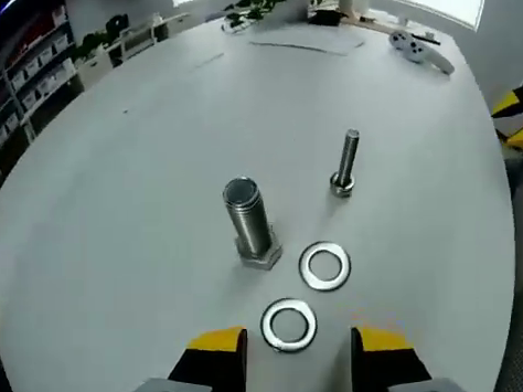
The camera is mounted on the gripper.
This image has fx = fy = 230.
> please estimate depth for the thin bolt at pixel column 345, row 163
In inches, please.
6.4 inches
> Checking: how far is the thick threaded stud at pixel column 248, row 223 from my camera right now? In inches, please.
4.7 inches
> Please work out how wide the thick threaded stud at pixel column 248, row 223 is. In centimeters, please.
1.8 centimeters
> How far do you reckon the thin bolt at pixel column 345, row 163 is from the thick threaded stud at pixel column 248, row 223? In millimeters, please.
86 millimeters
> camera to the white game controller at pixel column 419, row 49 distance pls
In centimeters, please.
36.8 centimeters
